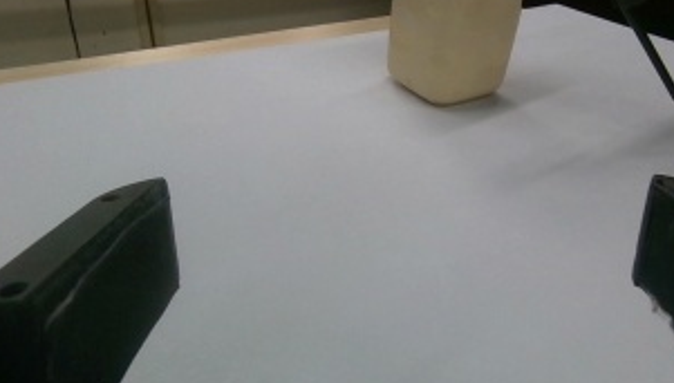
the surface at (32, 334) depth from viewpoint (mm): 57
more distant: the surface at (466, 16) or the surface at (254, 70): surface at (254, 70)
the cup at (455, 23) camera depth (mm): 343
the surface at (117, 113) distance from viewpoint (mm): 359
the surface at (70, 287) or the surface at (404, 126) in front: surface at (70, 287)
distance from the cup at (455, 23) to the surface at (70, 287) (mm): 333
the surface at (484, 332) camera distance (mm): 213
